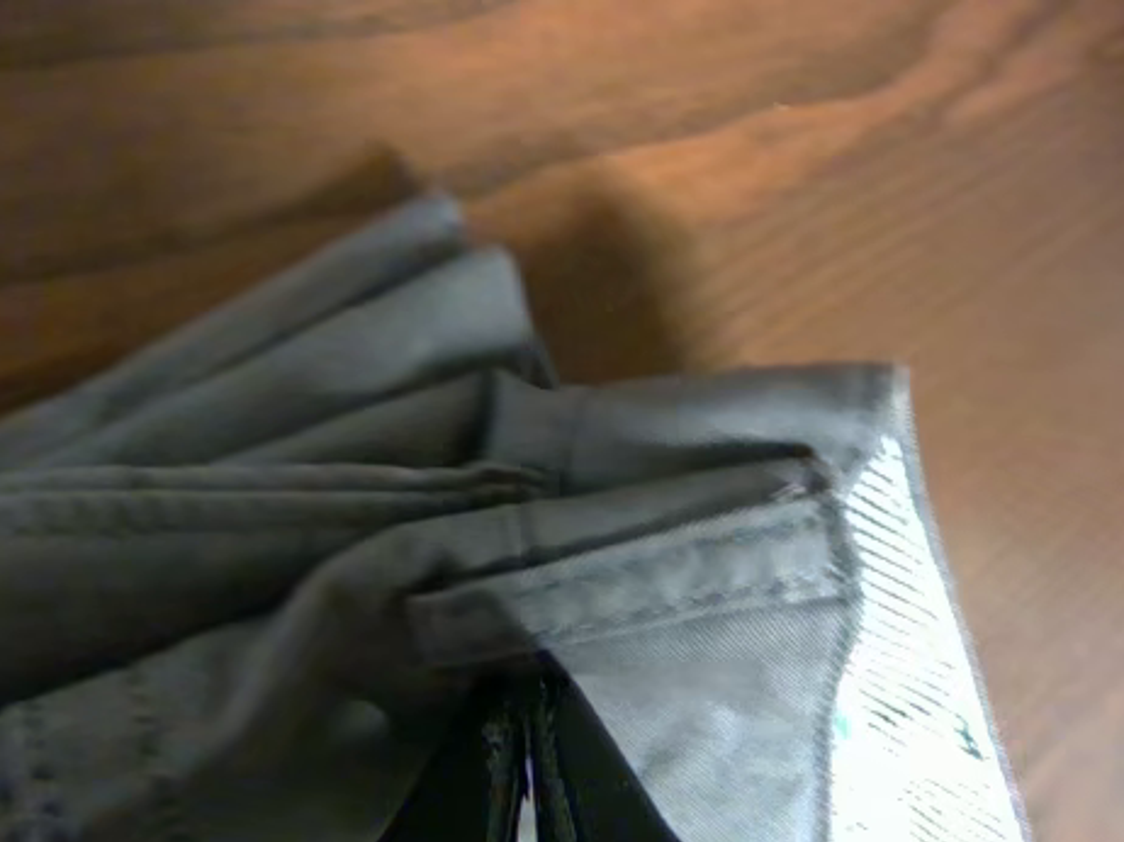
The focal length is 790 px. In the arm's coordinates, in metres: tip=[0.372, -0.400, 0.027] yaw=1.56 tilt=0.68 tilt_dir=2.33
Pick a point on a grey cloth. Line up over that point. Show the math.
Grey cloth: at (122, 646)
Spot straight below the gripper: (416, 654)
Error right in the picture ≈ -0.042 m
Error up in the picture ≈ 0.010 m
Picture right, in the arm's axes = (cos(yaw), sin(yaw)) = (cos(1.56), sin(1.56)) = (0.011, 1.000)
Picture up, in the arm's axes = (-sin(yaw), cos(yaw)) = (-1.000, 0.011)
Move = error right × picture right + error up × picture up = -0.042 × (0.011, 1.000) + 0.010 × (-1.000, 0.011) = (-0.010, -0.042) m
Goal = tip + move = (0.372, -0.400) + (-0.010, -0.042) = (0.362, -0.442) m
Length of the move = √((-0.010)² + (-0.042)²) = 0.043 m
Lined up to begin with (within 0.02 m)? 0.043 ≥ 0.02, so no
